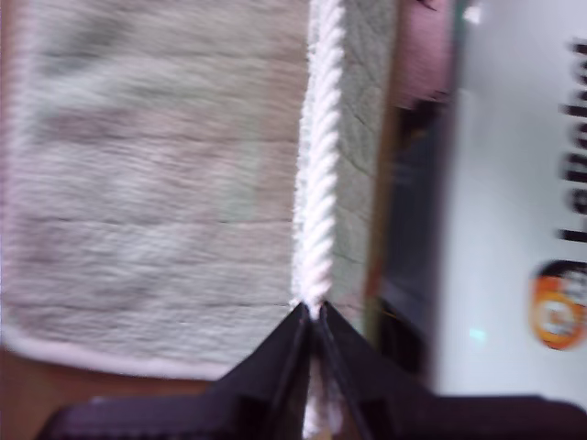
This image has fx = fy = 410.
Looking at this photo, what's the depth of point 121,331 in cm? ~20.1 cm
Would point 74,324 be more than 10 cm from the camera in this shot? yep
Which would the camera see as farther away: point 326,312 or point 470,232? point 470,232
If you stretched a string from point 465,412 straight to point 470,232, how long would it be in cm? ~18.5 cm
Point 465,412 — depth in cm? ~5.4 cm
